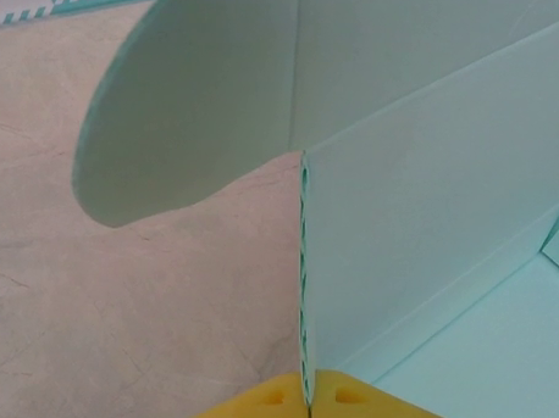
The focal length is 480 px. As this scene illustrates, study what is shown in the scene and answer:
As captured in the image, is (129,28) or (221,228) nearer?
(221,228)

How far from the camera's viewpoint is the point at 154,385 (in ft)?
0.696

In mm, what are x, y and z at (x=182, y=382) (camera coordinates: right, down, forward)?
(-43, 77, 212)

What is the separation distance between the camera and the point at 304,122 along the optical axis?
0.076 meters

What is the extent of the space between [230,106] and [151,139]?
0.47 inches

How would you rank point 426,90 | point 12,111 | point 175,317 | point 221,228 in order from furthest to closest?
point 12,111 > point 221,228 > point 175,317 > point 426,90

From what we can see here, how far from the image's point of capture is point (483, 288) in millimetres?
206

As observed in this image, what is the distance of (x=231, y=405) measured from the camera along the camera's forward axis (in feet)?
0.253

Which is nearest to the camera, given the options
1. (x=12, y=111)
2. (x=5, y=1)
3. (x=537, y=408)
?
(x=537, y=408)

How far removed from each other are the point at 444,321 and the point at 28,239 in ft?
0.712

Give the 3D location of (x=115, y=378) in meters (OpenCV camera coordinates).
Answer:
(-0.073, 0.076, 0.216)

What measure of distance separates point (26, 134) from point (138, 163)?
0.910 feet

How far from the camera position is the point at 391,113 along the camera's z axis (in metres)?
0.086

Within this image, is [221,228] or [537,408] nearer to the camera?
[537,408]

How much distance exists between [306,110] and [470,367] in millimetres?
170

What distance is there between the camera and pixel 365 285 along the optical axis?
127 millimetres

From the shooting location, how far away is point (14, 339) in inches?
9.08

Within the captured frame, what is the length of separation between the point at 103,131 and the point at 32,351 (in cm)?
20.0

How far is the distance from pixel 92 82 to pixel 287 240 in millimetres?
186

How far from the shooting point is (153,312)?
0.763ft

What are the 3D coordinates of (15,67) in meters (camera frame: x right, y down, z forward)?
(-0.185, -0.100, 0.348)

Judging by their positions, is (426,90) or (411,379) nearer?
(426,90)

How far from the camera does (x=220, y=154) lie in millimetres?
75
